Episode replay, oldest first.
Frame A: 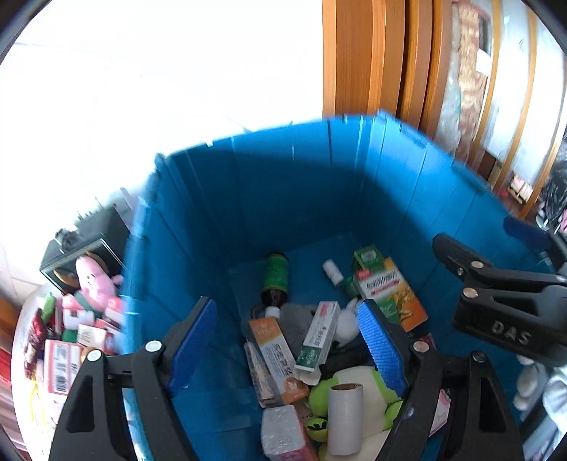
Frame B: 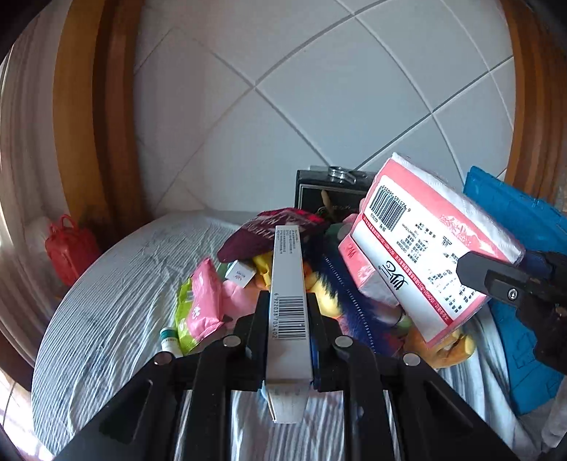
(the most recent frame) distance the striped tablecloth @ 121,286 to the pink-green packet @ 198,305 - 10 inches
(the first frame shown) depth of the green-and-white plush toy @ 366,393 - 9 inches
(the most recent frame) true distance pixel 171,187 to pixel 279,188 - 15 inches
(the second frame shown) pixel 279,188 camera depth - 29 inches
